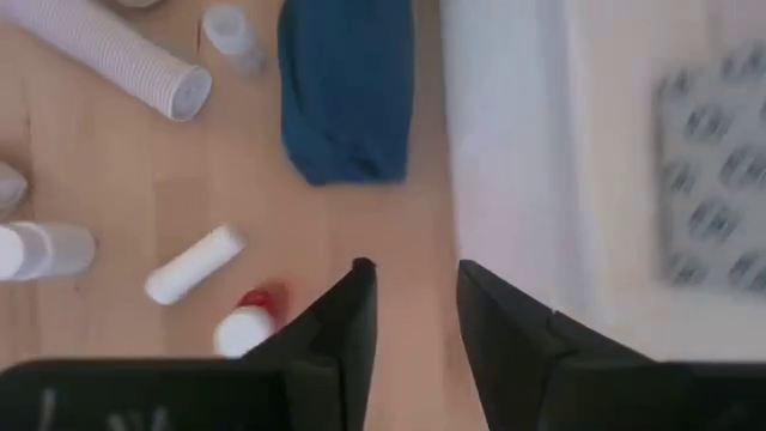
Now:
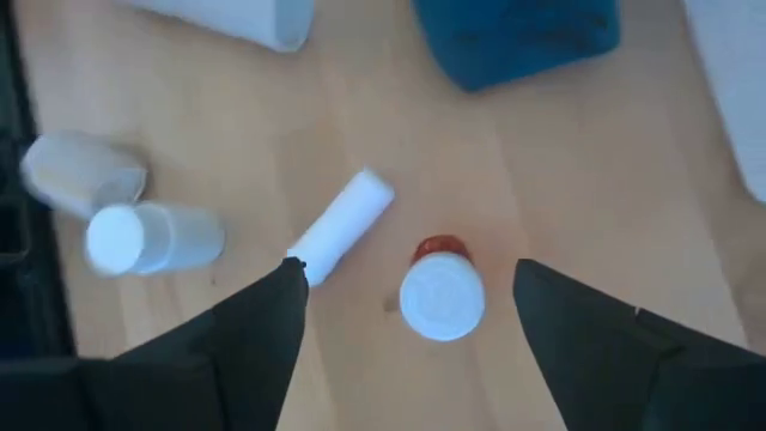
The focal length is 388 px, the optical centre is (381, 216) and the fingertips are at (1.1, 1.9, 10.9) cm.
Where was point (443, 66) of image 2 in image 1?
[295, 165]
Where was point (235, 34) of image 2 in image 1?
[136, 99]
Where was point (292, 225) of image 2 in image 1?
[157, 254]
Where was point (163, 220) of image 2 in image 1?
[41, 239]
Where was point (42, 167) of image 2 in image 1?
out of view
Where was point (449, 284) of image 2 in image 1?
[251, 332]
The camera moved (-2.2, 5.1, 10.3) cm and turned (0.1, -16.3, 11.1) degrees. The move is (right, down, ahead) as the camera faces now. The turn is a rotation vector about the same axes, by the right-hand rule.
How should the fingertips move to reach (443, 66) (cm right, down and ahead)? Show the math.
In image 1: (295, 165)
Lens distortion: small
With the camera's turn undone = (295, 165) rotated by (-0.1, 16.3, -11.1) degrees = (398, 173)
Parallax in y = 173 - 66 = 107 px
Pixels from centre = 173 - 216 = -43 px
Depth = (focal length · move down - pixels from centre · move ahead) / parallax = (388 · 5.1 - (-43) · 10.3) / 107 = (1978.8 - (-442.9)) / 107 = 2421.7 / 107 = 22.6 cm
Right of the camera = (x - centre x) · depth / focal length = (443 - 381) · 22.6 / 388 = 3.6 cm
Down from the camera = (y - centre y) · depth / focal length = (66 - 216) · 22.6 / 388 = -8.7 cm
Offset = (right, down, depth) - fingertips = (3.6, -8.7, 22.6) - (1.1, 1.9, 10.9) = (2.5, -10.6, 11.7) cm
Between the fingers? no
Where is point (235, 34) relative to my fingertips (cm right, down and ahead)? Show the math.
In image 1: (136, 99)
Lens distortion: small
With the camera's turn undone = (136, 99) rotated by (-0.1, 16.3, -11.1) degrees = (255, 148)
Parallax in y = 148 - 34 = 114 px
Pixels from centre = 148 - 216 = -68 px
Depth = (focal length · move down - pixels from centre · move ahead) / parallax = (388 · 5.1 - (-68) · 10.3) / 114 = (1978.8 - (-700.4)) / 114 = 2679.2 / 114 = 23.5 cm
Right of the camera ≈ -8.9 cm
Down from the camera ≈ -11.2 cm
Offset = (right, down, depth) - fingertips = (-8.9, -11.2, 23.5) - (1.1, 1.9, 10.9) = (-10.0, -13.1, 12.6) cm
Between the fingers? no
